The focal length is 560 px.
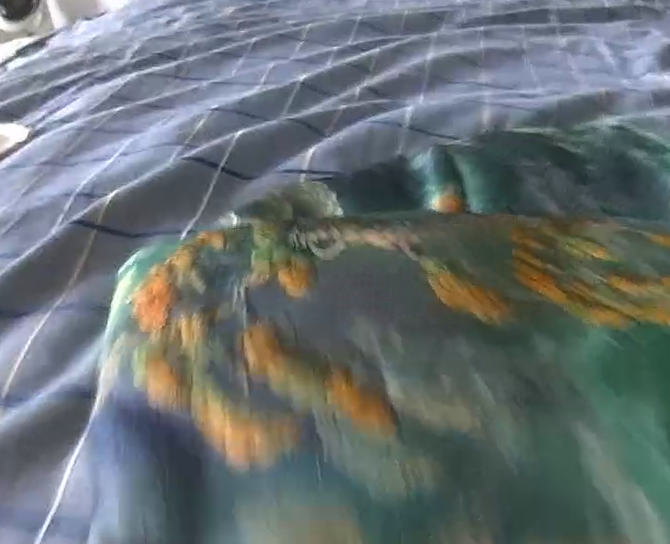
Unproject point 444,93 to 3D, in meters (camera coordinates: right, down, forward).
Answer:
(0.075, -0.134, 0.392)

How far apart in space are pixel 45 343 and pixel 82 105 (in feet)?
1.060

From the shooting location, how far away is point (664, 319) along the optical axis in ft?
0.430

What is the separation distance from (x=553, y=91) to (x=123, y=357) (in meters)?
0.383

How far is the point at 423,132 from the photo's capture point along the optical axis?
325 millimetres

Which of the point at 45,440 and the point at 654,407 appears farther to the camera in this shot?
the point at 45,440

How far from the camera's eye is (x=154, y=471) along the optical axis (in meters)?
0.115

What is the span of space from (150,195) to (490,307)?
192 millimetres

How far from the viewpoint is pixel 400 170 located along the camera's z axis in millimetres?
224

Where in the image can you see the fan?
(15, 3)

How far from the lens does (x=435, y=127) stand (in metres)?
0.329

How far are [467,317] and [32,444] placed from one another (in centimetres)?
14.8

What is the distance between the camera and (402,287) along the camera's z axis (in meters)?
0.151

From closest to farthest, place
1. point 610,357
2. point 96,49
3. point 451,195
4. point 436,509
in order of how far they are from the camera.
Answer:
point 436,509 → point 610,357 → point 451,195 → point 96,49

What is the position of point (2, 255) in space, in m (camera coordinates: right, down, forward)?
(-0.171, -0.019, 0.253)

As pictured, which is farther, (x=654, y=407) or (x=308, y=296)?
(x=308, y=296)

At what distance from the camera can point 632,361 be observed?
0.395 ft

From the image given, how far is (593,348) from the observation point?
0.125 meters
